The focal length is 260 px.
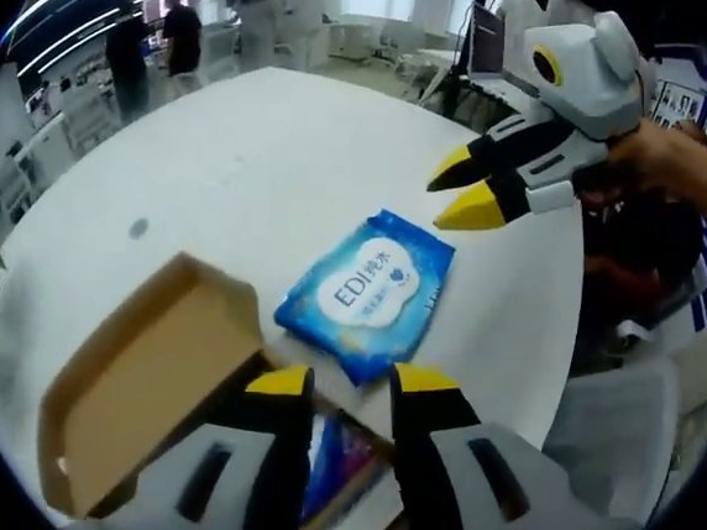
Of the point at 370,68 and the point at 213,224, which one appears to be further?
the point at 370,68

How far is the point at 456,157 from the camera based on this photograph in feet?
0.60

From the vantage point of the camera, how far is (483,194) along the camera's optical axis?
142mm

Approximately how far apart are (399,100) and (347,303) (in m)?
0.64

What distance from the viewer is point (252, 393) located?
0.08 meters

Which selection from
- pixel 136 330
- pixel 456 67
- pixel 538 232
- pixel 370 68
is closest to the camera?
pixel 136 330

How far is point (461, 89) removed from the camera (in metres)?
0.64

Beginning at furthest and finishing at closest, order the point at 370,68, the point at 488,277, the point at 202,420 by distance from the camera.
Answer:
1. the point at 370,68
2. the point at 488,277
3. the point at 202,420

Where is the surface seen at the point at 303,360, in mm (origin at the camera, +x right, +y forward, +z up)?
(-47, 232, -90)

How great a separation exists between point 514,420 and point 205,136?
2.303ft

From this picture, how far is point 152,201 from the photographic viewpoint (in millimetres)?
329

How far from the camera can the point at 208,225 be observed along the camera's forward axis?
1.024 feet

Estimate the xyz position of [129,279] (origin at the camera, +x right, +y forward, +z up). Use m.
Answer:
(-0.296, 0.250, -0.025)

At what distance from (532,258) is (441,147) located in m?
0.29

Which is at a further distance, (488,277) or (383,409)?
(488,277)

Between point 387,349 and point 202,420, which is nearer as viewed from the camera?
point 202,420

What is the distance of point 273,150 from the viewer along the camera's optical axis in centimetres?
42.0

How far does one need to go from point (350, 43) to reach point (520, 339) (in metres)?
4.83

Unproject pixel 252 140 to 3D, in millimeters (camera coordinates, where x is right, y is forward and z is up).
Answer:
(-196, 439, 240)

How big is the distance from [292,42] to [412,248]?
351.5cm

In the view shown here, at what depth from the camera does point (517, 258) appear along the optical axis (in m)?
0.33

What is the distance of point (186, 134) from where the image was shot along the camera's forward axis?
45.7 centimetres

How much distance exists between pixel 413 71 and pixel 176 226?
2.45 metres
